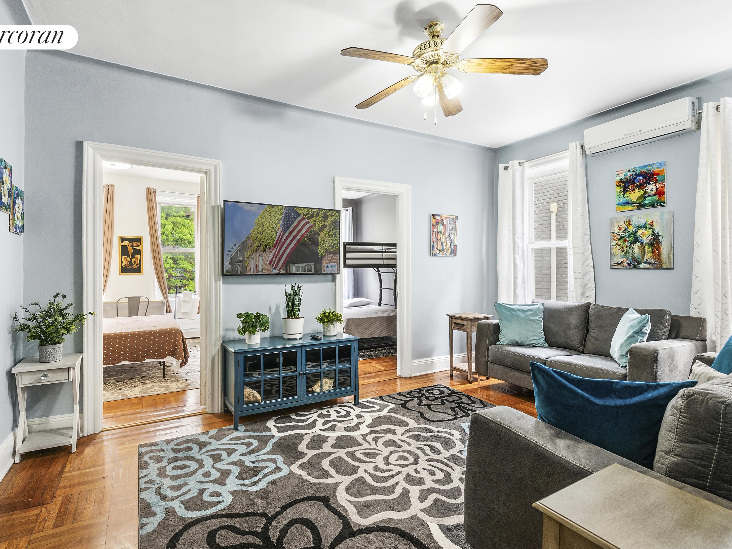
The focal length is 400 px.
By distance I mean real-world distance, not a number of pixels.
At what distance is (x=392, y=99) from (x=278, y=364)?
2.52 metres

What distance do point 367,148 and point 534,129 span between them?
1901mm

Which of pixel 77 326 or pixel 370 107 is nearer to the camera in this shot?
pixel 77 326

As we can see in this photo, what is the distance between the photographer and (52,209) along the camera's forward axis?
9.03 ft

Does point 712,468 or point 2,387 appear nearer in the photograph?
point 712,468

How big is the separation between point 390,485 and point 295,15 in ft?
9.18

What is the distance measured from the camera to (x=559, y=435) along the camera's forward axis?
52.0 inches

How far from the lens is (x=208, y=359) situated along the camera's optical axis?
10.9ft

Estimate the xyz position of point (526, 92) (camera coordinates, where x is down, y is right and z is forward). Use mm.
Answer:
(-1574, 1382, 3504)

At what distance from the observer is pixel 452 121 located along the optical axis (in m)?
4.21

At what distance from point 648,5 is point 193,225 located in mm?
6552

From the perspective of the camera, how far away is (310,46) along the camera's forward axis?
2.72 m

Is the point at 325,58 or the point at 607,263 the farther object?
the point at 607,263

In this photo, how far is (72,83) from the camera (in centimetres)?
280

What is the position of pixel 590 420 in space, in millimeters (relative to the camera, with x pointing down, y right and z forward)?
(461, 706, 1292)

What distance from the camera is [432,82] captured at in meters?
2.53

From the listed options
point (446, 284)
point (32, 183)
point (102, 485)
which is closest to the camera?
point (102, 485)

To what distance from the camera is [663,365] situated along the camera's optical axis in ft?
9.42

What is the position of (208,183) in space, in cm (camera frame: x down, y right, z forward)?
(-77, -134, 334)

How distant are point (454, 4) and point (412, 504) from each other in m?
2.76

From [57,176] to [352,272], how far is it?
570cm

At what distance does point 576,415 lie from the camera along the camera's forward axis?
1.32 meters

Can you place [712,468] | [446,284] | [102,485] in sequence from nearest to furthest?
[712,468], [102,485], [446,284]
